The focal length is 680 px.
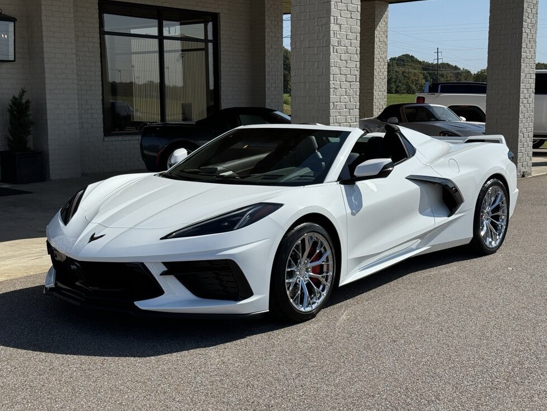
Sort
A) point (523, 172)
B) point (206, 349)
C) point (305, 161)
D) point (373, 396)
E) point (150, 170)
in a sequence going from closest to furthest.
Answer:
point (373, 396) < point (206, 349) < point (305, 161) < point (150, 170) < point (523, 172)

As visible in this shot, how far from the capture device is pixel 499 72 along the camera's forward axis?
13.9m

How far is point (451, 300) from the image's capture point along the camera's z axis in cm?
530

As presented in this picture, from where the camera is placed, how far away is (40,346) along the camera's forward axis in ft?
14.1

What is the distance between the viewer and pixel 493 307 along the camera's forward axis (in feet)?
16.7

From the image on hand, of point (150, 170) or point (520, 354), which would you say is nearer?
point (520, 354)

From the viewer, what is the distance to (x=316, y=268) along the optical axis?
483cm

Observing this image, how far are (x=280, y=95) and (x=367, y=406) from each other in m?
14.7

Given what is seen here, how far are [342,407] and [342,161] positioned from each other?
2307mm

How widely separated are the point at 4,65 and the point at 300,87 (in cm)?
631

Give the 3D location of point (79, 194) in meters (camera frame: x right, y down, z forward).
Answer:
(-1.54, -0.09, 5.36)

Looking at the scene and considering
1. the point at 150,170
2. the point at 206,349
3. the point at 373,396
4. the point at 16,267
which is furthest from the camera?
the point at 150,170

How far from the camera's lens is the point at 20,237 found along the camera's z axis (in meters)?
7.85

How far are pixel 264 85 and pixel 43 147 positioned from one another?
6.28 metres

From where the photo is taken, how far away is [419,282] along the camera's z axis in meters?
5.84

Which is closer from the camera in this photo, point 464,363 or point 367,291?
point 464,363

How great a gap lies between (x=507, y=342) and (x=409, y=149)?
2.20 meters

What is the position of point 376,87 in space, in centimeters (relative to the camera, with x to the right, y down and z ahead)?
(356, -408, 2331)

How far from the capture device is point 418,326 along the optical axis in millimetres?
4677

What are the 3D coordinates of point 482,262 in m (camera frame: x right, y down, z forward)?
(2.02, 0.55, 6.53)

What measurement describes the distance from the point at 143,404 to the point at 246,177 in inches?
84.6

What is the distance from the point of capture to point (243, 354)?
416 centimetres

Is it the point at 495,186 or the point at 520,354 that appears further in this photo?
the point at 495,186
